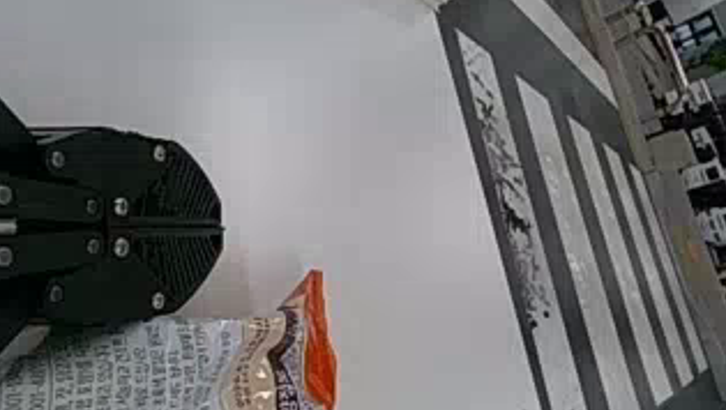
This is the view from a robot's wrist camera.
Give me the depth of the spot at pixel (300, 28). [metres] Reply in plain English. It's 0.38 metres away.
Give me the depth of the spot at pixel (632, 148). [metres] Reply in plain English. It's 5.80 metres away.
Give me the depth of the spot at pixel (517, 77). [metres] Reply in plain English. It's 3.34 metres away.
